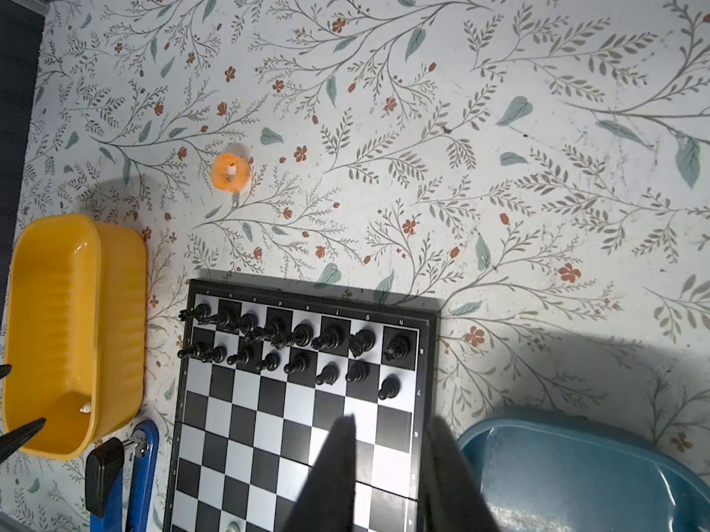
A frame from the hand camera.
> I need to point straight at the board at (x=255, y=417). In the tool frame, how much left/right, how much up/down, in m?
0.129 left / 0.245 down
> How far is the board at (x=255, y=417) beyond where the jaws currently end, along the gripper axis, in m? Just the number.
0.196
